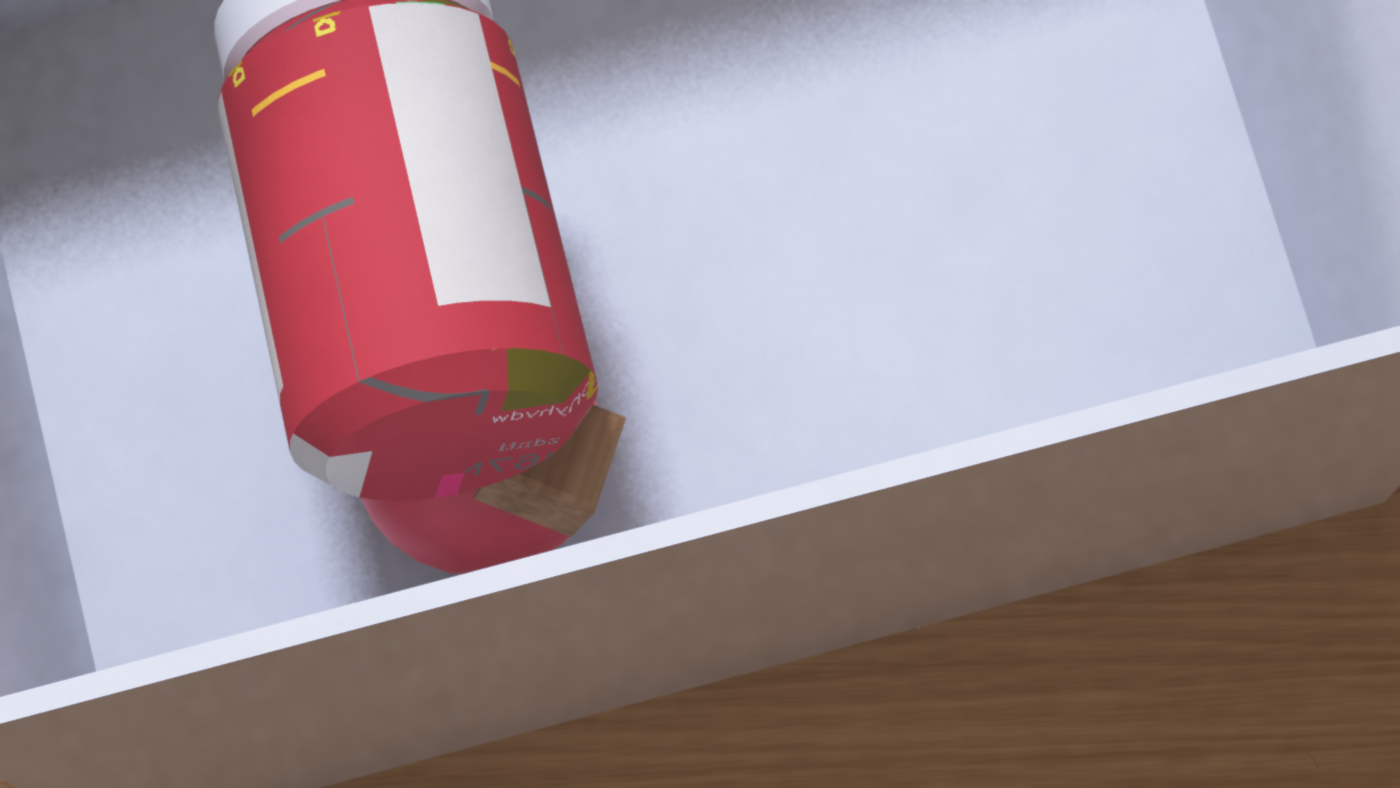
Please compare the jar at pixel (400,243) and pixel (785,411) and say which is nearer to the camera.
jar at pixel (400,243)
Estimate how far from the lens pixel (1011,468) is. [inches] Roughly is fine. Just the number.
23
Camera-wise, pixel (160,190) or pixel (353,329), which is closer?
pixel (353,329)
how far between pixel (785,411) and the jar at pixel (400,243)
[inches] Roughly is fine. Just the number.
6
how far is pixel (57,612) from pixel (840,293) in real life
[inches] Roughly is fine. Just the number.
8
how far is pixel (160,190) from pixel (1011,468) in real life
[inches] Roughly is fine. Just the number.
10
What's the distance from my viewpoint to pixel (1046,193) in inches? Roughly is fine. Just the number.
30
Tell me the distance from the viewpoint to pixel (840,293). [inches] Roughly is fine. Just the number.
30
